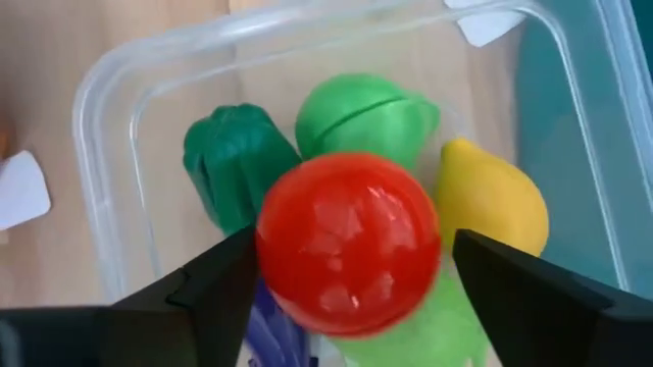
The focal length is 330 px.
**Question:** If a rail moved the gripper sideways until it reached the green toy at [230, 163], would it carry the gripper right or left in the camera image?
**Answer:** Left

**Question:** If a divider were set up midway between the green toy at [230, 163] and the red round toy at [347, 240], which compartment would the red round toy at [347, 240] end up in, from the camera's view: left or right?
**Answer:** Right

